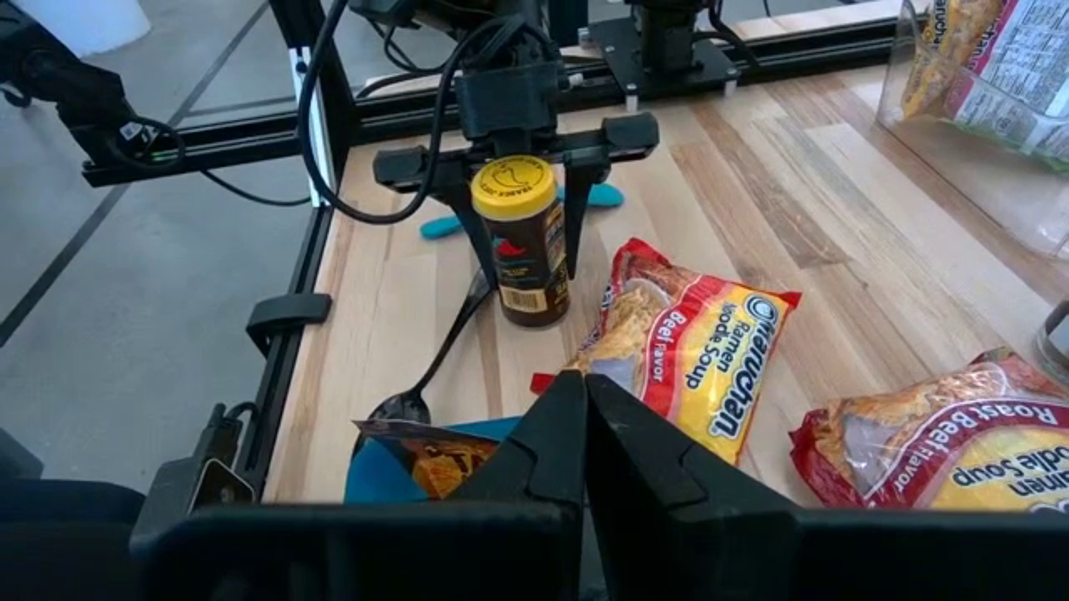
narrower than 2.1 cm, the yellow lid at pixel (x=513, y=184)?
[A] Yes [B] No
[B] No
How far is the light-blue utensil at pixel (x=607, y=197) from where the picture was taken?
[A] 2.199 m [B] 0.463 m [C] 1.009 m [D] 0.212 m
[B] 0.463 m
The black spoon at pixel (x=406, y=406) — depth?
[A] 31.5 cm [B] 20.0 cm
[A] 31.5 cm
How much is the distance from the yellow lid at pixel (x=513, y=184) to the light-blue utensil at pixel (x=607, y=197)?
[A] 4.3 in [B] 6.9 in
[B] 6.9 in
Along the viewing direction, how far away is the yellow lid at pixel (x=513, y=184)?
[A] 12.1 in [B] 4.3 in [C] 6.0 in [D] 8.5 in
[A] 12.1 in
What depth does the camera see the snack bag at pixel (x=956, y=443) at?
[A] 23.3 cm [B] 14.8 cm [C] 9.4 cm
[A] 23.3 cm
